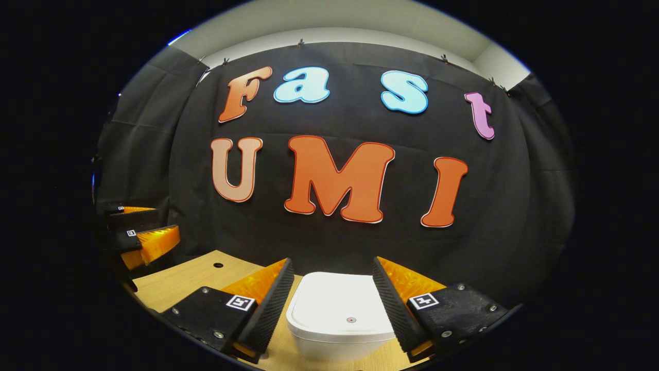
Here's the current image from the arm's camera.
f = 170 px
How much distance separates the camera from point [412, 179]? approx. 49.8 cm
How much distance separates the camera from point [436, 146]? approx. 45.8 cm
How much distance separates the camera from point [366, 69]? approx. 43.7 cm
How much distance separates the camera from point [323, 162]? approx. 52.5 cm
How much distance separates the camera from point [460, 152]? approx. 44.3 cm
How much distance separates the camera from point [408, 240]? approx. 55.1 cm
